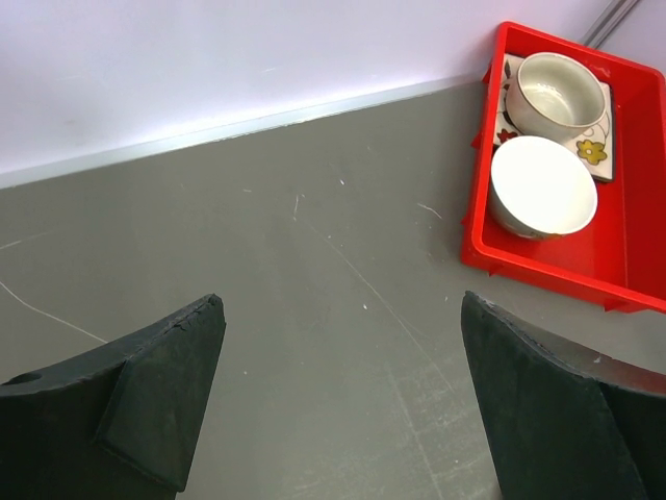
Prompt: Which one is closer to the lens, pixel (x=105, y=404) or pixel (x=592, y=99), in this image?
Response: pixel (x=105, y=404)

Prompt: Checking: how far is pixel (x=132, y=189) from my camera right now?
Response: around 21.7 inches

Prompt: Depth check: is pixel (x=460, y=79) in front of pixel (x=116, y=183) from the camera's point of view?
Response: no

Prompt: How far from pixel (x=57, y=219) is pixel (x=460, y=79)?
Response: around 26.5 inches

Prompt: How far is pixel (x=132, y=189) located from pixel (x=244, y=174)?
Response: around 5.9 inches

